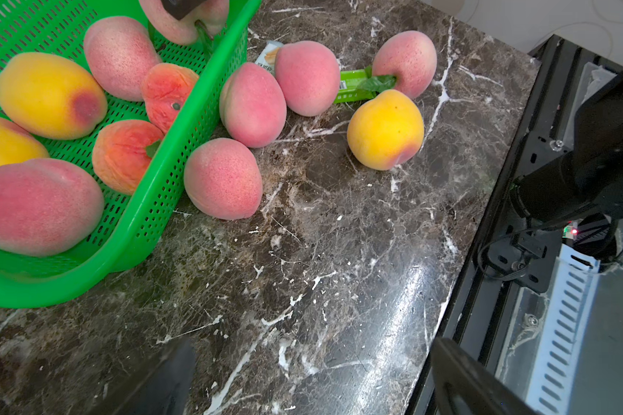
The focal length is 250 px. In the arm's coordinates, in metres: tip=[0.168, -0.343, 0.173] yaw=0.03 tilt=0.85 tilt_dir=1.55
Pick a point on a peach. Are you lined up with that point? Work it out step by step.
Peach: at (35, 201)
Spot straight below the gripper: (300, 328)
Error right in the picture ~ -0.213 m
Error up in the picture ~ 0.089 m
Picture right, in the arm's axes = (cos(yaw), sin(yaw)) = (cos(0.03), sin(0.03)) = (1.000, 0.030)
Picture up, in the arm's axes = (-sin(yaw), cos(yaw)) = (-0.030, 1.000)
Move = error right * picture right + error up * picture up = -0.213 * (1.000, 0.030) + 0.089 * (-0.030, 1.000) = (-0.216, 0.083) m
Goal = tip + move = (0.168, -0.343) + (-0.216, 0.083) = (-0.048, -0.260) m
Distance to move = sqrt((-0.216)**2 + 0.083**2) = 0.231 m
Lined up (within 0.02 m)? 0.231 >= 0.02, so no
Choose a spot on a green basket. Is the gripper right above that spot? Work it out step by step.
Green basket: at (25, 10)
Spot straight below the gripper: (300, 328)
Error right in the picture ~ -0.308 m
Error up in the picture ~ 0.303 m
Picture right, in the arm's axes = (cos(yaw), sin(yaw)) = (cos(0.03), sin(0.03)) = (1.000, 0.030)
Picture up, in the arm's axes = (-sin(yaw), cos(yaw)) = (-0.030, 1.000)
Move = error right * picture right + error up * picture up = -0.308 * (1.000, 0.030) + 0.303 * (-0.030, 1.000) = (-0.317, 0.294) m
Goal = tip + move = (0.168, -0.343) + (-0.317, 0.294) = (-0.149, -0.049) m
Distance to move = sqrt((-0.317)**2 + 0.294**2) = 0.432 m
Lined up (within 0.02 m)? 0.432 >= 0.02, so no
